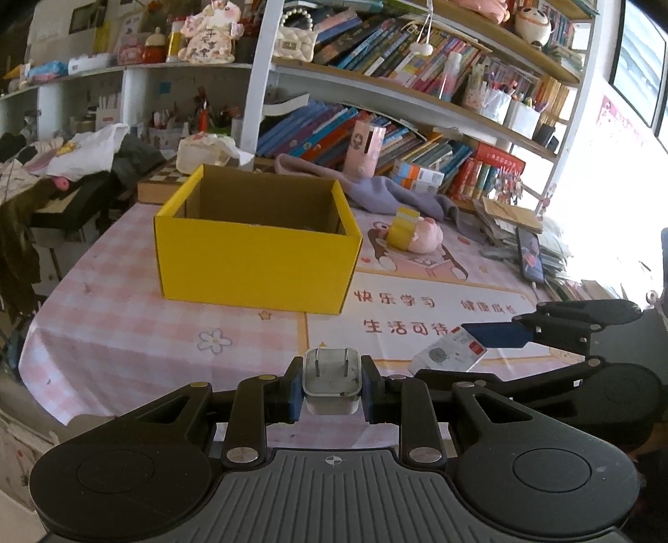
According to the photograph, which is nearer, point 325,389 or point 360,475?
point 360,475

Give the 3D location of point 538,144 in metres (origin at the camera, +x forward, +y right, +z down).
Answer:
(0.745, 0.633, -0.451)

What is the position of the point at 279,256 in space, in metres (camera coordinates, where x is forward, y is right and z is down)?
(0.346, -0.063, -0.037)

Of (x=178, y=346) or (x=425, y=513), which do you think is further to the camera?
(x=178, y=346)

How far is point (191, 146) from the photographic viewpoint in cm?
54.2

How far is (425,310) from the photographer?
18.60 inches

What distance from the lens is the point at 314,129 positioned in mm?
778

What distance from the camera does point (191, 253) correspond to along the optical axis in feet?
1.073

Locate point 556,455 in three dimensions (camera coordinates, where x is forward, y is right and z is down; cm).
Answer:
(5.0, 5.0, 3.7)

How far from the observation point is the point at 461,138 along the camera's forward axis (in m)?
0.887

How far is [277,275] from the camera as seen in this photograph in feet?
1.189

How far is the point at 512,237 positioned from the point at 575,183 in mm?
898

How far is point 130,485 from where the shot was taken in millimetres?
44

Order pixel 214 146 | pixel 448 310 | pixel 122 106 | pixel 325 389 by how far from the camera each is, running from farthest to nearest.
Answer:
pixel 122 106, pixel 214 146, pixel 448 310, pixel 325 389

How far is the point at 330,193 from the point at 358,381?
44.8 cm

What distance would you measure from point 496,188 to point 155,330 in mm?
971

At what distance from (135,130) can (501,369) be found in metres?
1.101

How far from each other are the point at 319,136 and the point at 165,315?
0.659 metres

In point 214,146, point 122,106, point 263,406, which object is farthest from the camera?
point 122,106

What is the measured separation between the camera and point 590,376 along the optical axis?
0.351ft

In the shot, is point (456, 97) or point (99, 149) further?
point (456, 97)

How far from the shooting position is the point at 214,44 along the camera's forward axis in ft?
1.745

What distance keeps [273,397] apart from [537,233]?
2.850 ft
